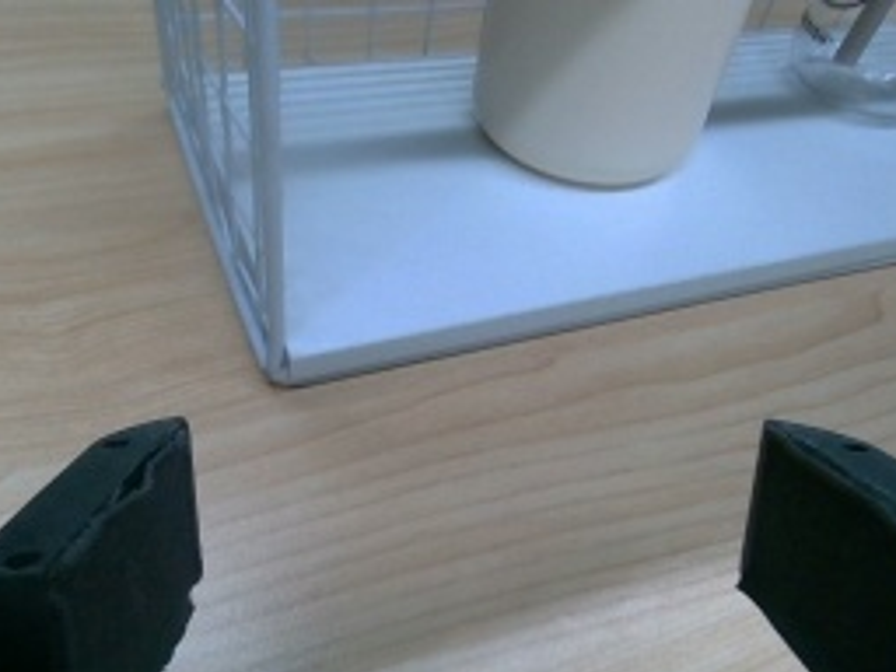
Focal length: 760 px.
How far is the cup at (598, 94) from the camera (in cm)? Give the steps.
Actual size: about 7.9 cm
Edges: (474, 94), (712, 94)
Size in pixels = 712 - 474 = 238 px
Depth = focal length * actual size / size in pixels = 760 * 7.9 / 238 = 25.2 cm
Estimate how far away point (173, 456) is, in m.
0.091
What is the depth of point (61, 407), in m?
0.205
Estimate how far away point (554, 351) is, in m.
0.238
